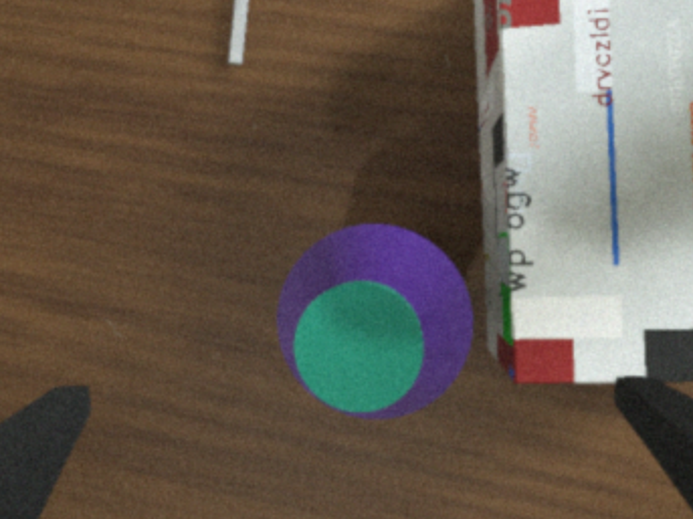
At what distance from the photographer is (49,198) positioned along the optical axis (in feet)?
1.19

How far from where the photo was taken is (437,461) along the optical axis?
345mm

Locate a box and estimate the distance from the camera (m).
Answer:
(657,128), 0.245 m

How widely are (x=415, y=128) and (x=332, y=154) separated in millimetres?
44

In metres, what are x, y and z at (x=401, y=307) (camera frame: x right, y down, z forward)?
(0.012, 0.011, 0.156)

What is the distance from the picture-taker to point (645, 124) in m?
0.24

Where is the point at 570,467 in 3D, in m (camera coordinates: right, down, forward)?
(0.109, 0.102, 0.338)

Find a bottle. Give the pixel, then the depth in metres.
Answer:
[372,324], 0.157 metres

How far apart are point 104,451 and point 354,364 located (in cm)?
25.7

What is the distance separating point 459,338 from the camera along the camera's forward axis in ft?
0.67

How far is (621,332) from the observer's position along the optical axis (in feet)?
0.81

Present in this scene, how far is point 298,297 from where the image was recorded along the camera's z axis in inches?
7.85

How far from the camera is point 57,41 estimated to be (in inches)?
14.24

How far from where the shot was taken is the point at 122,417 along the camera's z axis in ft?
1.18
